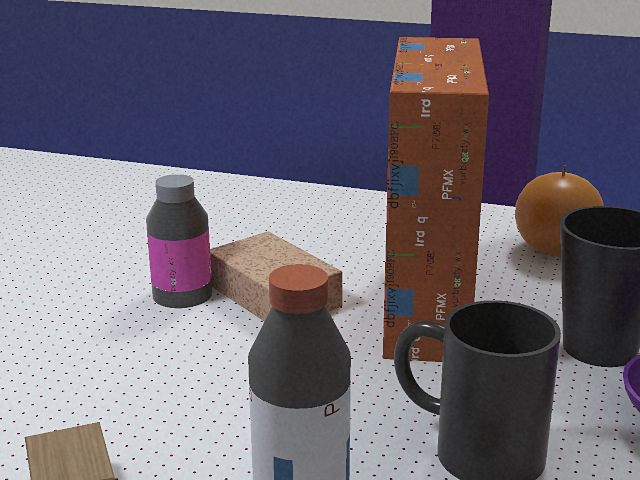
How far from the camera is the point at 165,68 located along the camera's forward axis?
4.075m

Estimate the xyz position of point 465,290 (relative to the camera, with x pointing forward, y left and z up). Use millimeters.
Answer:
(668, -102, -35)

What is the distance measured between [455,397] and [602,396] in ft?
0.497

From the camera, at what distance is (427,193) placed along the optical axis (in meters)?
0.641

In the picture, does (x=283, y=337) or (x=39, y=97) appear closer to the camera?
(x=283, y=337)

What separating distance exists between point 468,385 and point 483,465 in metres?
0.053

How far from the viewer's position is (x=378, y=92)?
12.185ft

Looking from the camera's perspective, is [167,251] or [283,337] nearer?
[283,337]

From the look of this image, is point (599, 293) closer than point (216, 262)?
Yes

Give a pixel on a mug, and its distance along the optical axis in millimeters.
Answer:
(489, 388), 537 millimeters

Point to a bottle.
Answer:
[299,383]

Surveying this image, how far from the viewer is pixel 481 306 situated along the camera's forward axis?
1.919ft

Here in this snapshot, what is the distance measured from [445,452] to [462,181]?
178 millimetres

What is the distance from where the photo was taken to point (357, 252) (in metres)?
0.868

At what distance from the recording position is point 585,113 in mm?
3446

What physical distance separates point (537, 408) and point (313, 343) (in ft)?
0.498

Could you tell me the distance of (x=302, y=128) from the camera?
129.74 inches

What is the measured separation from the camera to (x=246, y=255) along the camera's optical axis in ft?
2.578

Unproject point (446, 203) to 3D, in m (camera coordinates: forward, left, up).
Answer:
(0.643, -0.085, 0.025)
